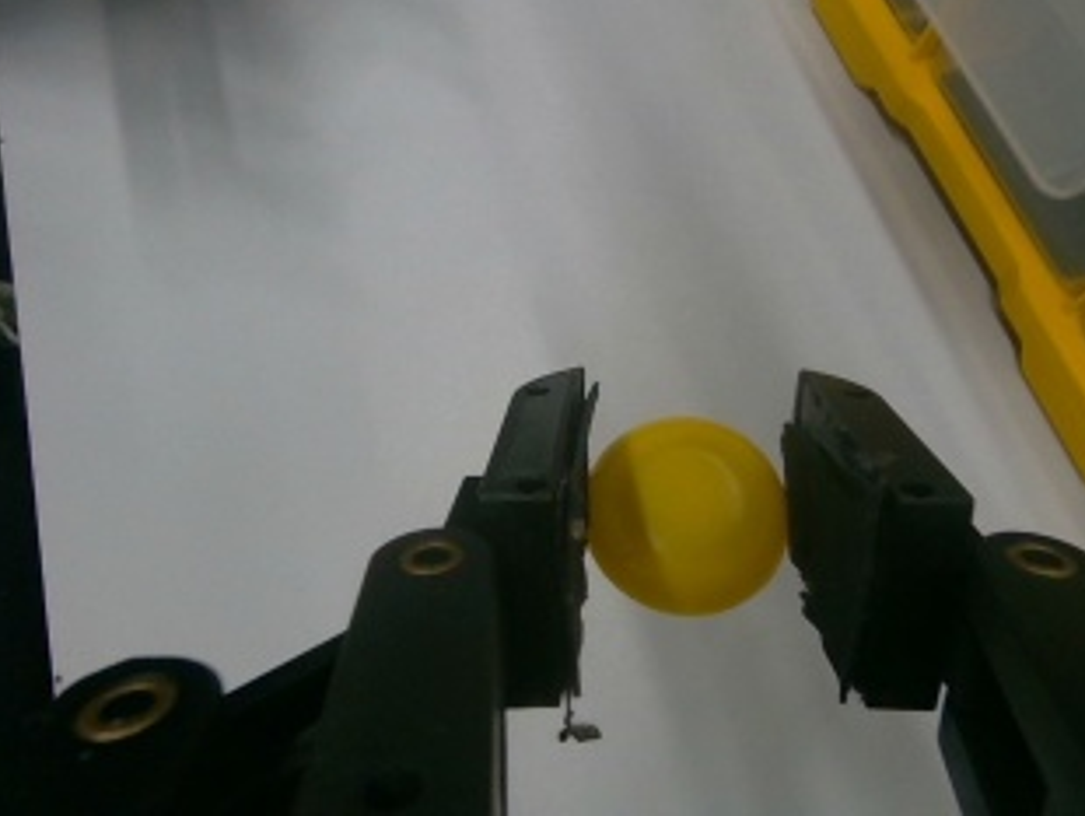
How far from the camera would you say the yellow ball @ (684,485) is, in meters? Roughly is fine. 0.09 meters
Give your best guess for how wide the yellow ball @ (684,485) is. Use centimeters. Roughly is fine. 2 centimeters
